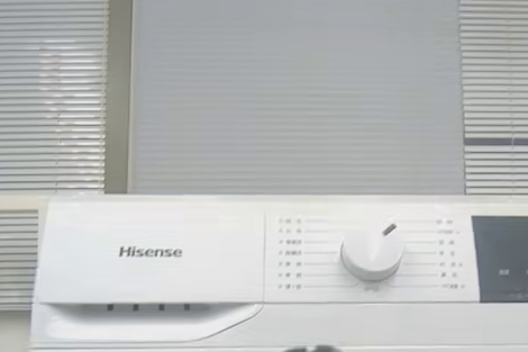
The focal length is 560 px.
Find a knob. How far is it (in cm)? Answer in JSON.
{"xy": [374, 250], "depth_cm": 46.6}
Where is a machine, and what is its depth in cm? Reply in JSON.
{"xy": [499, 306], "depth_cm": 47.1}
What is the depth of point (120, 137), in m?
1.30
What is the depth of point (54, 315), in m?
0.46
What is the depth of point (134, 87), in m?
1.31
